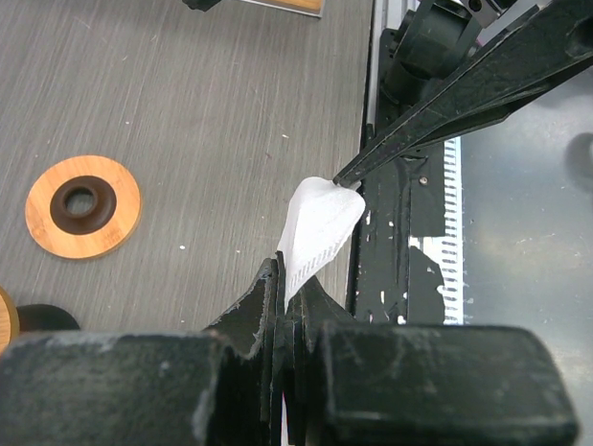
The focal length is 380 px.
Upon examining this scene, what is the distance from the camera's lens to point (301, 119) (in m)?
0.485

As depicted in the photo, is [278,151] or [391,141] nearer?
[391,141]

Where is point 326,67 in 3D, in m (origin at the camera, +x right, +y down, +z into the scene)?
(0.041, -0.213, 0.514)

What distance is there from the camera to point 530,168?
0.502 meters

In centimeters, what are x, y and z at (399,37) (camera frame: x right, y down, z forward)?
(11.1, -19.9, 40.3)

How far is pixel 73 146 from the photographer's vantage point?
43.9 cm

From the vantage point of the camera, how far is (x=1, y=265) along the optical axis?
390 millimetres

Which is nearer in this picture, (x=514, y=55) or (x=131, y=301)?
(x=514, y=55)

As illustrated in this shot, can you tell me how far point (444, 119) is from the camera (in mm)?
115

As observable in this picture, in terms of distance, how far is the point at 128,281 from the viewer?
401 mm

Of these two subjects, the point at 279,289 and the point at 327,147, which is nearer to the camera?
the point at 279,289

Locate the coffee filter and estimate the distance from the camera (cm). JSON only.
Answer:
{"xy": [318, 226], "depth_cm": 13.9}

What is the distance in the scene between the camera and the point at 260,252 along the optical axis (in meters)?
0.427

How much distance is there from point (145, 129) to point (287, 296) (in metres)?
0.420

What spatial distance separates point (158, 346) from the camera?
33mm

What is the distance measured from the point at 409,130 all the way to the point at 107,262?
0.379m

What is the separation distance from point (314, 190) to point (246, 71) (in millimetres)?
402

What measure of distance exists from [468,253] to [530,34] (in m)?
0.397
